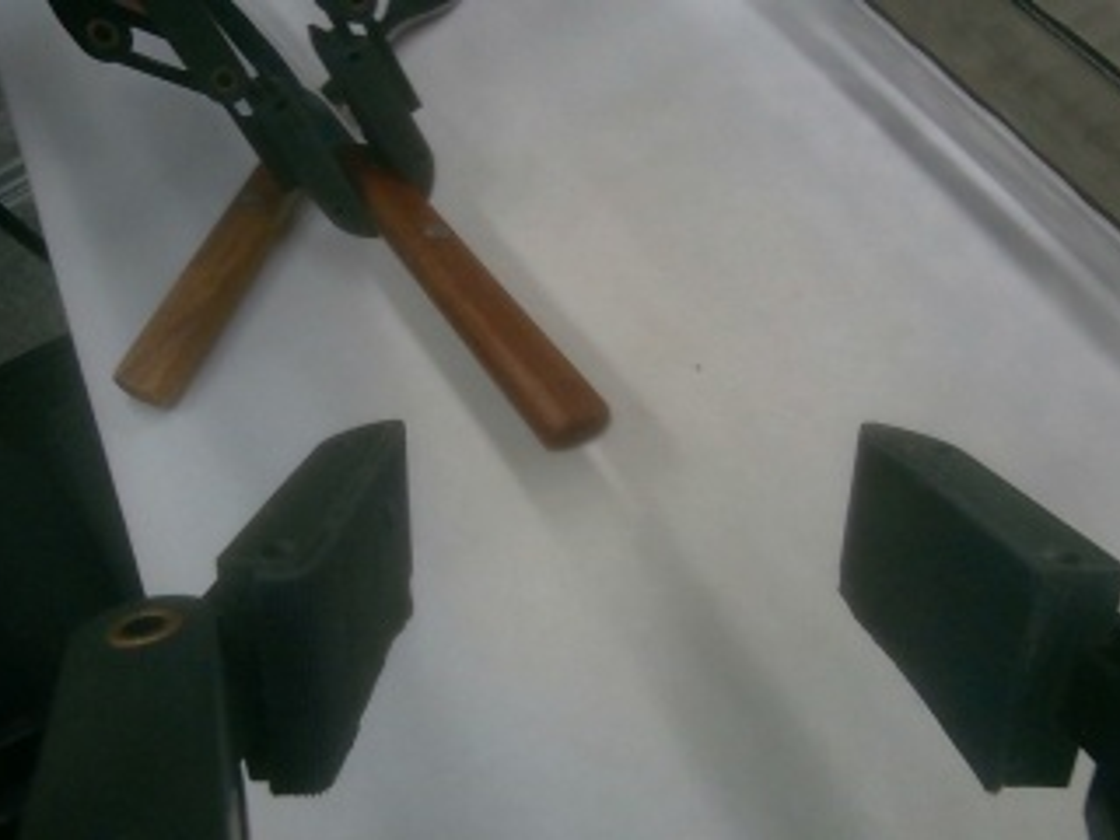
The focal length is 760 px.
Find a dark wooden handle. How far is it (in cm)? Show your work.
Pixel: (176, 341)
Opposite edges: (182, 271), (237, 308)
Apparent size = √((237 - 182)² + (308 - 271)²) = 66 px
True size ≈ 1.7 cm
Distance = focal length · true size / apparent size = 760 · 1.7 / 66 = 19.6 cm
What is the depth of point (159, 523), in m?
0.19
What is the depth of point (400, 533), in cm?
9.3
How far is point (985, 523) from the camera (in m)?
0.07
